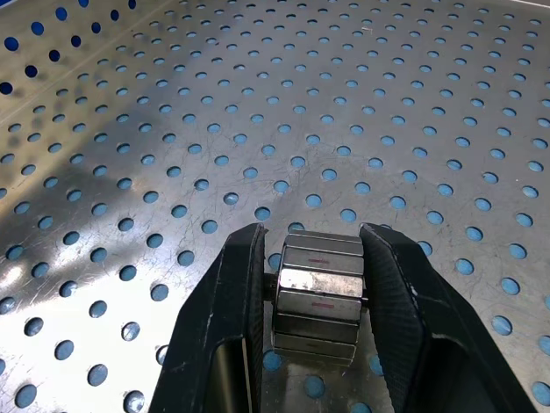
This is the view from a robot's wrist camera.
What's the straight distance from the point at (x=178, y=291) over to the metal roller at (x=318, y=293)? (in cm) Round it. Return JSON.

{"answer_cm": 6}

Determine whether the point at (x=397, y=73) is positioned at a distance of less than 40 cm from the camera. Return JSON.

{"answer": true}

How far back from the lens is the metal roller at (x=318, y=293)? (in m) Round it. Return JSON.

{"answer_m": 0.09}

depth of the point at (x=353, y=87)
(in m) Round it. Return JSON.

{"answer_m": 0.18}

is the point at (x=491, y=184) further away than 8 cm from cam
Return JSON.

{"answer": true}

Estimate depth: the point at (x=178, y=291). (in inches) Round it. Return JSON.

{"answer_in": 5}

